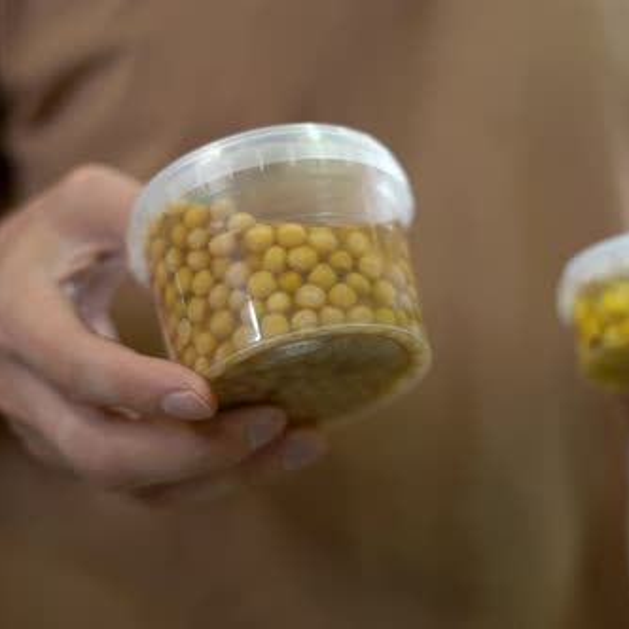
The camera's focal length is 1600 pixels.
Looking at the picture, what's the actual width of the plastic tub of yellow peas at (285, 271)? Tell me briefly. Close to 10.1 cm.
